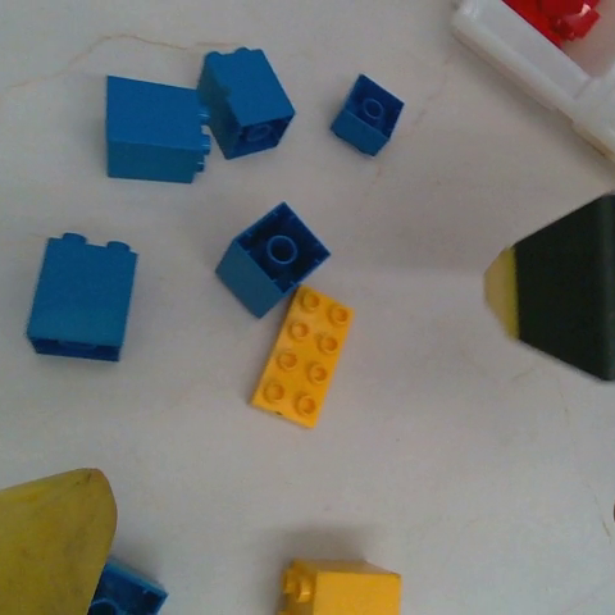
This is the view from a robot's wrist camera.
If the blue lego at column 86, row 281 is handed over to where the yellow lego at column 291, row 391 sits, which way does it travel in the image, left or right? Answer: right
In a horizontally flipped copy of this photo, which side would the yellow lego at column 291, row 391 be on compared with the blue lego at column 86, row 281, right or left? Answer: left
